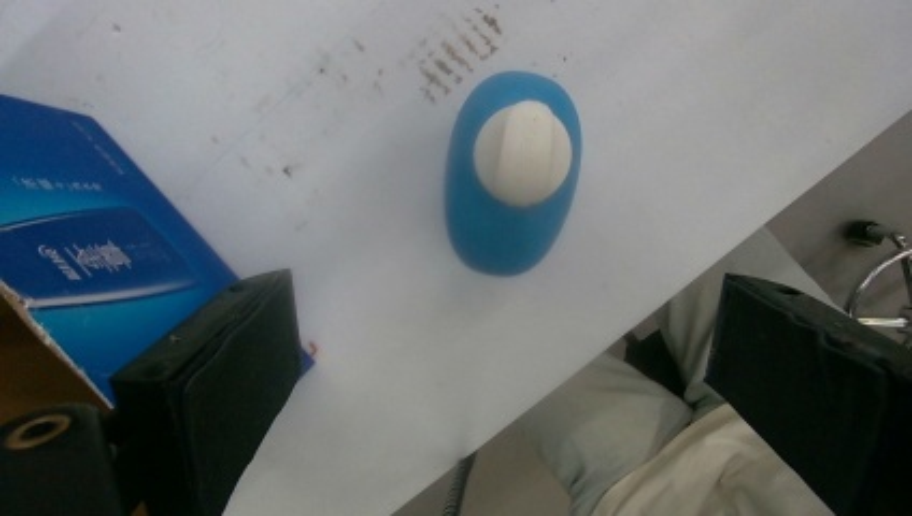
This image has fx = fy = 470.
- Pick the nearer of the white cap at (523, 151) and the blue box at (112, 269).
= white cap
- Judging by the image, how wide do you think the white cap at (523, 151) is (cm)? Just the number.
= 3.2
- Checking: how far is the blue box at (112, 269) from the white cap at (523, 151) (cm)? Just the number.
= 23.3
